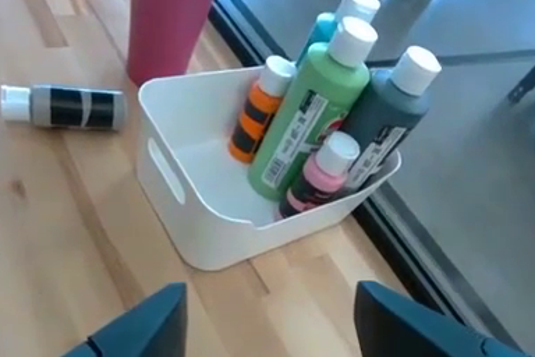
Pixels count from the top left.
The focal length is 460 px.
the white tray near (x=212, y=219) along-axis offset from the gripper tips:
7.1 in
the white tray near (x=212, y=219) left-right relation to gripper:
Left
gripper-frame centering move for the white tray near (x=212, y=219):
Left by 1.1 in, down by 1.7 in
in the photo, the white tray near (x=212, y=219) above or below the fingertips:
Above
